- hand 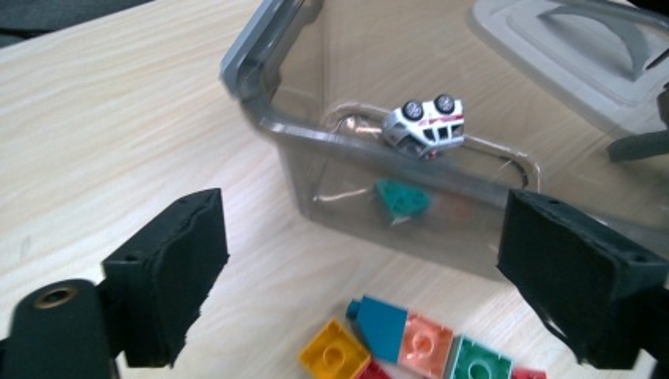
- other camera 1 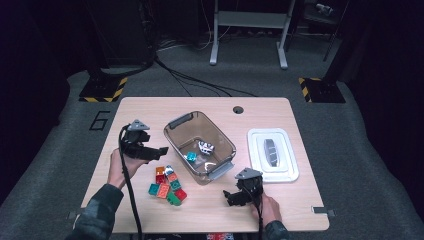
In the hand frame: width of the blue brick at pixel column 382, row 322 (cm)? 2.8
